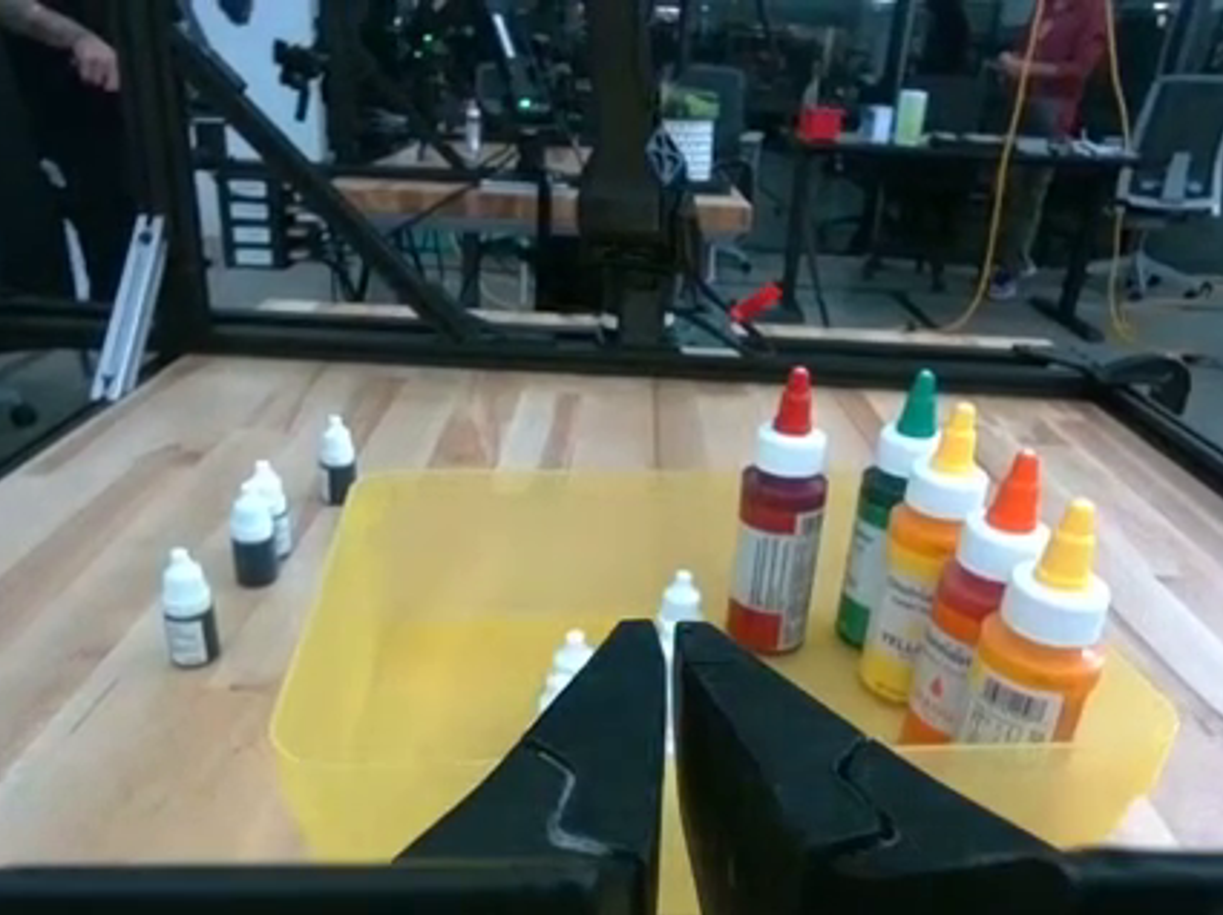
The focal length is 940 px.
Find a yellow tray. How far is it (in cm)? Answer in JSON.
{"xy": [487, 562], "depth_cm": 40.9}
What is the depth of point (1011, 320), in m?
4.459
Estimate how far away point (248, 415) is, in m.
0.637
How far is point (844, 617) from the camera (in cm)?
40.7
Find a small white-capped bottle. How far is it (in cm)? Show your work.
Pixel: (191, 637)
Edge pixels: (177, 548), (196, 667)
Apparent span = √((196 − 177)² + (667 − 548)²) = 121 px
Real span ≈ 4.9 cm
Distance = focal length × real span ÷ apparent span = 940 × 4.9 ÷ 121 = 38.1 cm
